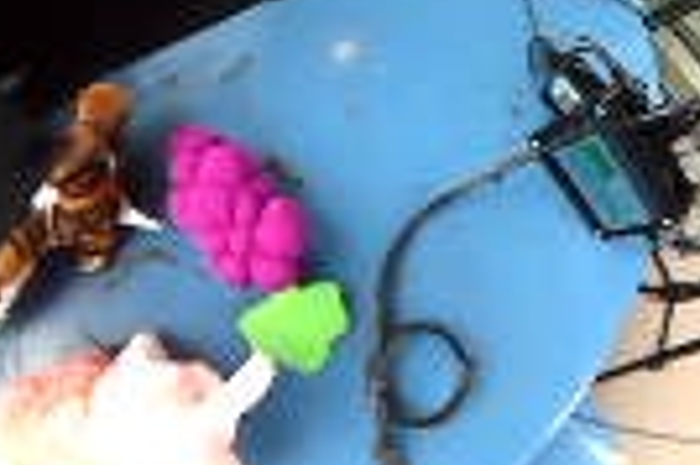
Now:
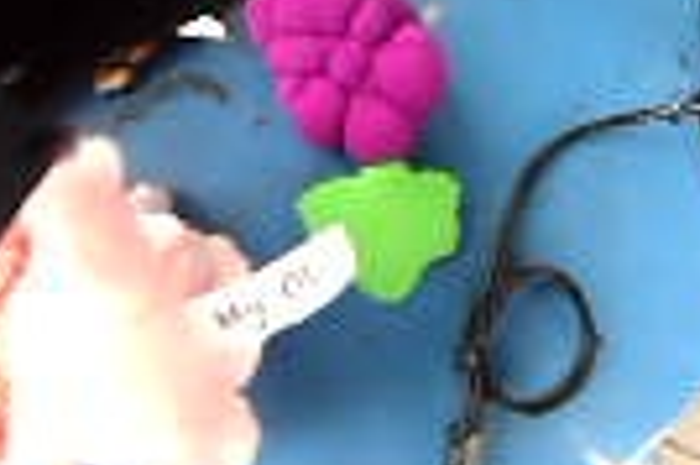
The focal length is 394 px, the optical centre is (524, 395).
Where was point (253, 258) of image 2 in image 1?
[219, 369]
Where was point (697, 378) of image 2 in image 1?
[580, 373]
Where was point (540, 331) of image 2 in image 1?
[421, 368]
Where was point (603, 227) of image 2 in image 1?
[461, 277]
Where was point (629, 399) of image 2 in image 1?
[514, 401]
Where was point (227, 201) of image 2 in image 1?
[194, 331]
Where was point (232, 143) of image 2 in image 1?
[187, 293]
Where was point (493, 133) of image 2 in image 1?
[358, 235]
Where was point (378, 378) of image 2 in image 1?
[316, 424]
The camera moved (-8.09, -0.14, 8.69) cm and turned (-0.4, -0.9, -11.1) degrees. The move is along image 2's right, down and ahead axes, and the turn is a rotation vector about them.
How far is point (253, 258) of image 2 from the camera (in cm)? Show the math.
Match in image 1: (219, 369)
Lens distortion: too large to triangulate
Estimated depth ≈ 15.1 cm
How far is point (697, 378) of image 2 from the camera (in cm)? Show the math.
Match in image 1: (580, 373)
Lens distortion: too large to triangulate
Estimated depth ≈ 33.4 cm
